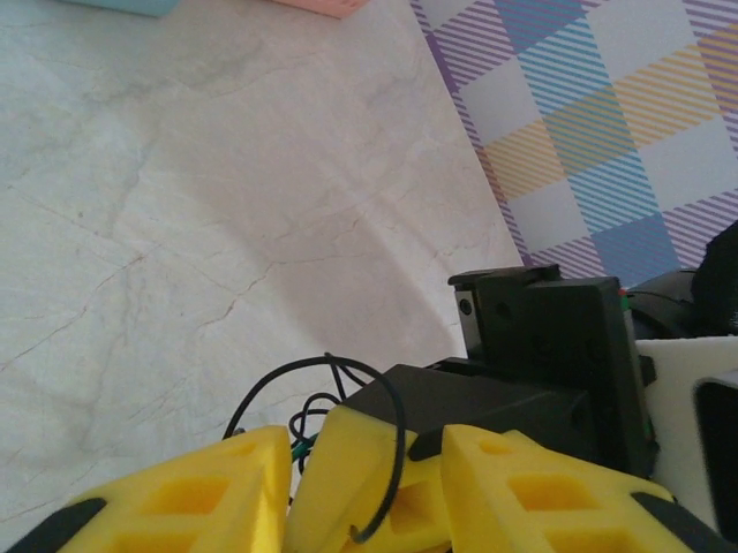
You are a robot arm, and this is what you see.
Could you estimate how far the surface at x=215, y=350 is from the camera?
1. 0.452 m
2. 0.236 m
2. 0.236 m

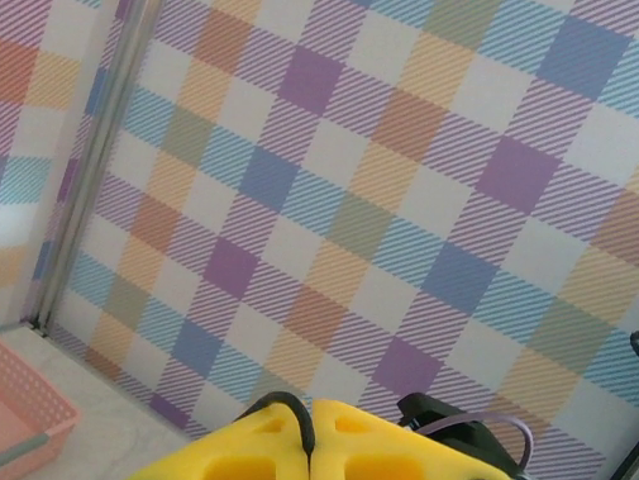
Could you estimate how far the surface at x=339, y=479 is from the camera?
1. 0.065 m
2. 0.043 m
1. 0.065 m

